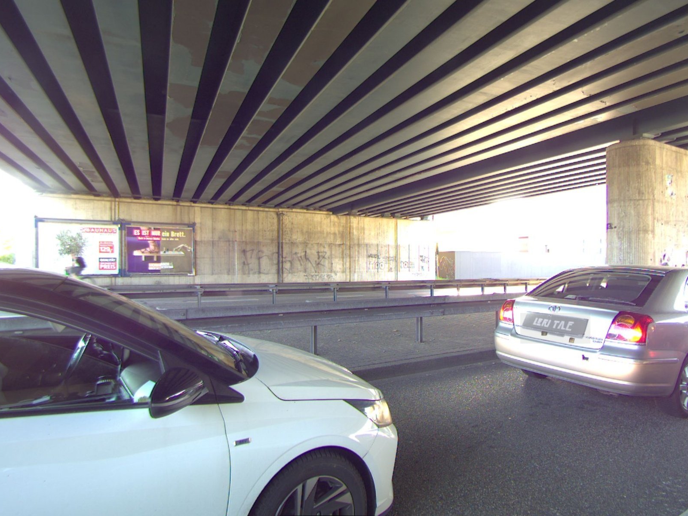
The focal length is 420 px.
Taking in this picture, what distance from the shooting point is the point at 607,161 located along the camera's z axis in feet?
42.5

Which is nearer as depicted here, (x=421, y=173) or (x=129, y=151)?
(x=129, y=151)

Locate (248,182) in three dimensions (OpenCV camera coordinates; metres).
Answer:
(-5.31, -4.01, 23.22)

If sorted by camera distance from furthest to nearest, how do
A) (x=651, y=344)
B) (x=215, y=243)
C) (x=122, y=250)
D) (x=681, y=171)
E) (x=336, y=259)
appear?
(x=336, y=259) → (x=215, y=243) → (x=122, y=250) → (x=681, y=171) → (x=651, y=344)

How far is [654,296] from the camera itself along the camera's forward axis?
4380mm

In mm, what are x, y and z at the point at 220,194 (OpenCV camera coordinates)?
(-7217, -3539, 24382)

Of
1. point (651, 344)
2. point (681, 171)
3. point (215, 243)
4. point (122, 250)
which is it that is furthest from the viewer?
point (215, 243)

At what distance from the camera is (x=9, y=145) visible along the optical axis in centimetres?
1349

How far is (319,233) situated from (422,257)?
9.70m

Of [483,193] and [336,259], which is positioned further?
[336,259]

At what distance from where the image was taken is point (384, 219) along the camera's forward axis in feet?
106

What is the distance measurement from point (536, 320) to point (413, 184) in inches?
781

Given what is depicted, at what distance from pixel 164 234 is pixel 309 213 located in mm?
9479

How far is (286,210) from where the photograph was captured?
2775 cm

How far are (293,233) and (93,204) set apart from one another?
38.2 feet

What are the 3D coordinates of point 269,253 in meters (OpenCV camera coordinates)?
(-4.81, -0.25, 27.13)

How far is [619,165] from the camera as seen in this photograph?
1260 cm

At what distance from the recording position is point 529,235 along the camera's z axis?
6945 centimetres

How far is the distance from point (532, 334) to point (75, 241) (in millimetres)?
23060

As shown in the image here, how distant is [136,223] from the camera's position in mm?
22842

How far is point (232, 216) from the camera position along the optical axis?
25.9 metres

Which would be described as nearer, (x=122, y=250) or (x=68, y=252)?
(x=68, y=252)

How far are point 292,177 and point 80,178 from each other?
11808 mm
